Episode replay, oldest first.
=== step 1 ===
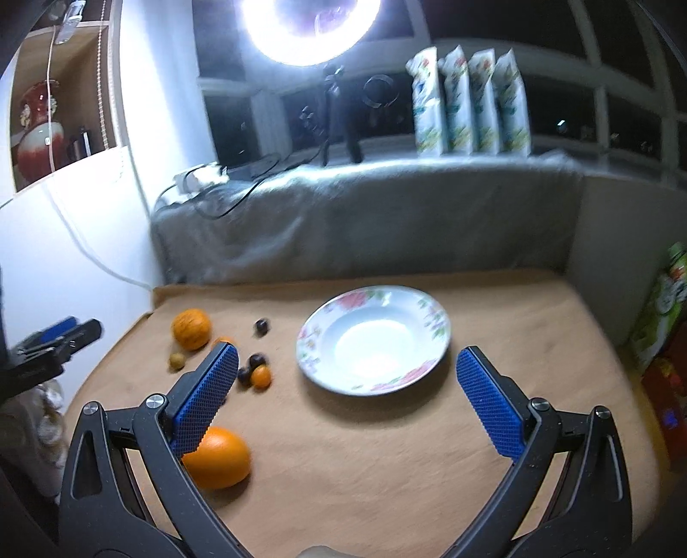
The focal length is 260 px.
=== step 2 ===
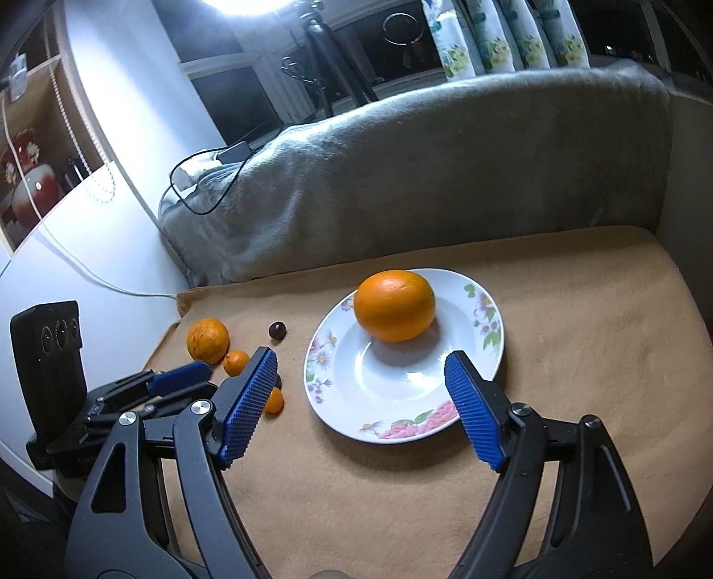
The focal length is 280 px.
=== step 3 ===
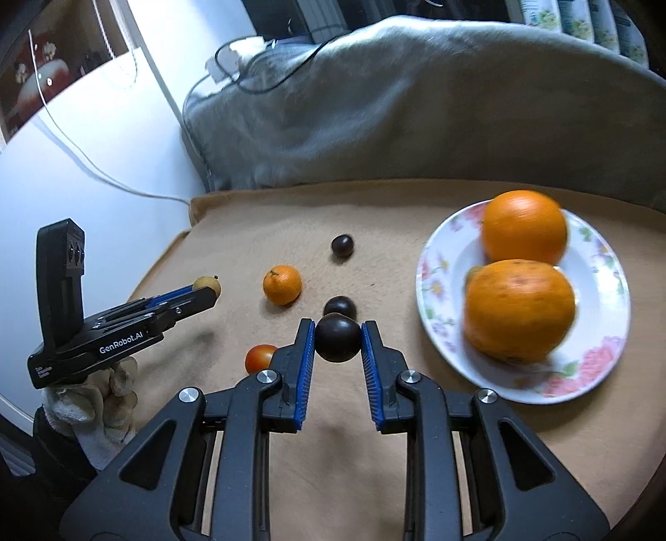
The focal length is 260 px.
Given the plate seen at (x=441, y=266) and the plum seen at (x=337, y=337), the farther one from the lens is the plate.
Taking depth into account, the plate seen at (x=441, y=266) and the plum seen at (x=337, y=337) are 4.4 inches apart.
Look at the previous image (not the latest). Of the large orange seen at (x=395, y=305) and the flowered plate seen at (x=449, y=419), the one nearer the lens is the flowered plate.
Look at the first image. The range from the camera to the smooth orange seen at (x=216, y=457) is 6.5 inches.
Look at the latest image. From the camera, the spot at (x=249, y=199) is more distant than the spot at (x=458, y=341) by 10.0 inches.
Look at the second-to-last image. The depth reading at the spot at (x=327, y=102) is 13.9 inches.
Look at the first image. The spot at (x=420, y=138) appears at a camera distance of 18.8 inches.
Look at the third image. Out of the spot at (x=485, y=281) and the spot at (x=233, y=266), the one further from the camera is the spot at (x=233, y=266).
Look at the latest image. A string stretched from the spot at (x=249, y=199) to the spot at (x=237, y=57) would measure 9.1 inches.
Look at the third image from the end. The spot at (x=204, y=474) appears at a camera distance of 5.9 inches.
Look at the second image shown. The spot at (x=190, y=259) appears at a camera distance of 19.6 inches.
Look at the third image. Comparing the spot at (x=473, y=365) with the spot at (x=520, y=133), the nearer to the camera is the spot at (x=473, y=365).
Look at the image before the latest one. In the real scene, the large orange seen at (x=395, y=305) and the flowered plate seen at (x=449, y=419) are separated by 4.0 inches, point to point.
